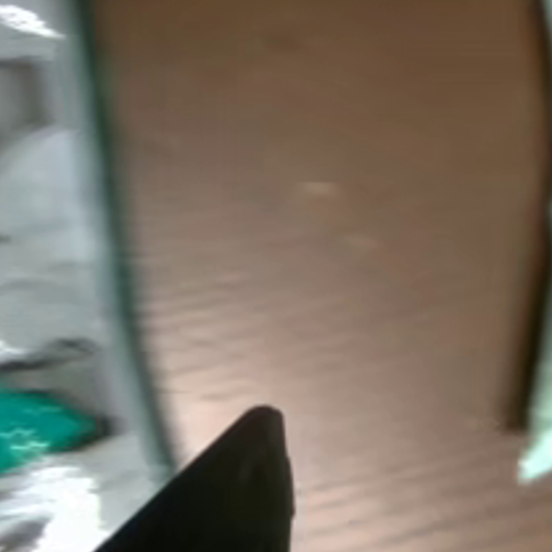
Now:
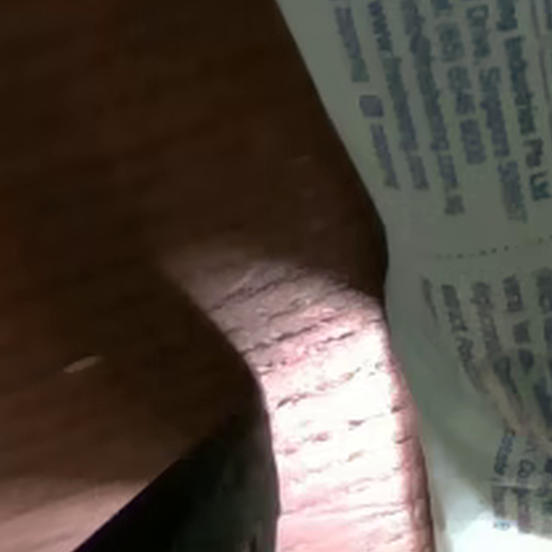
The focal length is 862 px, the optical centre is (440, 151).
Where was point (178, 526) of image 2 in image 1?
on the gripper
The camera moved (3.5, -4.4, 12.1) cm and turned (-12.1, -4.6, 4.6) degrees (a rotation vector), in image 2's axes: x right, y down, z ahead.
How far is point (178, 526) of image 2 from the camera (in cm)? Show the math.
In image 1: it moves with the camera, so can't triangulate
Depth ~ 6.6 cm
